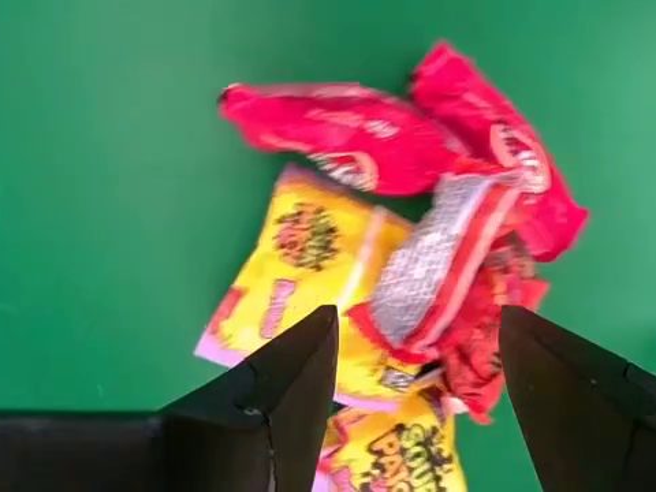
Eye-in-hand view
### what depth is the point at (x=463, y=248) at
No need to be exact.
13 cm.

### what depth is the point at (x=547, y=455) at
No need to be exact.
8 cm.

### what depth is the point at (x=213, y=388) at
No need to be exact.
7 cm.

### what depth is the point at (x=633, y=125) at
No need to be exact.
16 cm.

